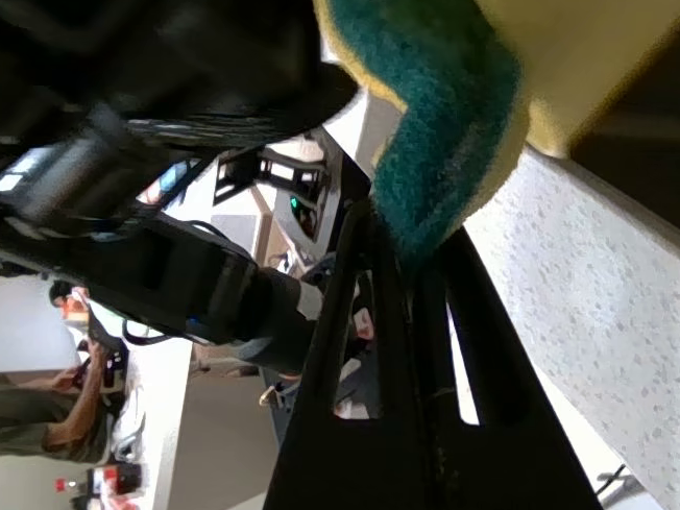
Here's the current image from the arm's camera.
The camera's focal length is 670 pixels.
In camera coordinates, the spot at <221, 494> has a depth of 69.1 inches.
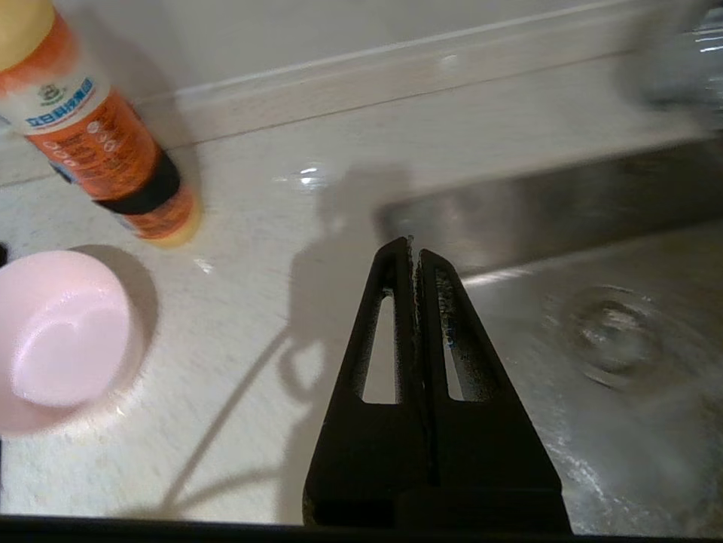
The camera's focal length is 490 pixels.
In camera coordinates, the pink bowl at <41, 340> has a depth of 14.4 inches.
